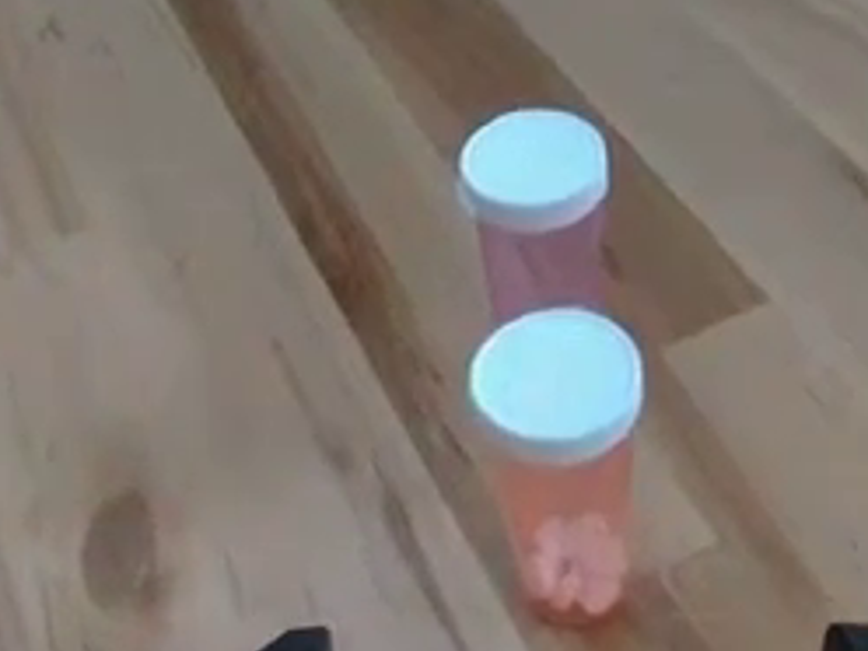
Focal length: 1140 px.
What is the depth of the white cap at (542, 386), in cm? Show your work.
Physical size: about 2.6 cm
Edges: (470, 386), (642, 386)
Size in the image = 642 - 470 = 172 px
Distance from the camera = focal length * physical size / size in the image = 1140 * 2.6 / 172 = 17.2 cm
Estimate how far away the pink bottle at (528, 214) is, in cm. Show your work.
Physical size: about 2.2 cm
Edges: (479, 221), (604, 204)
Size in the image = sqrt((604 - 479)^2 + (221 - 204)^2) = 126 px
Distance from the camera = focal length * physical size / size in the image = 1140 * 2.2 / 126 = 19.9 cm
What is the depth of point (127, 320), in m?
0.282
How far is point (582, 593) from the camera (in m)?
0.211
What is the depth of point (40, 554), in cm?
24.3
